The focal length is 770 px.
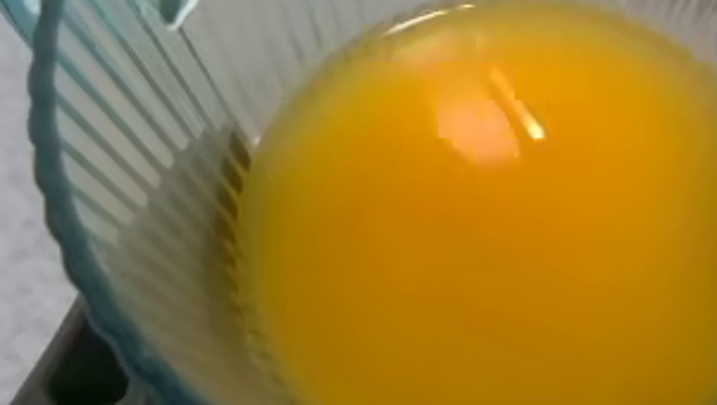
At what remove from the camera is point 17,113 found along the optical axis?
1.132 ft

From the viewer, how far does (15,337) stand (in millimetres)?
296

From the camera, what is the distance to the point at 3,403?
28.6 cm

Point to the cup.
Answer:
(534, 139)

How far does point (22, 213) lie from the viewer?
1.052ft
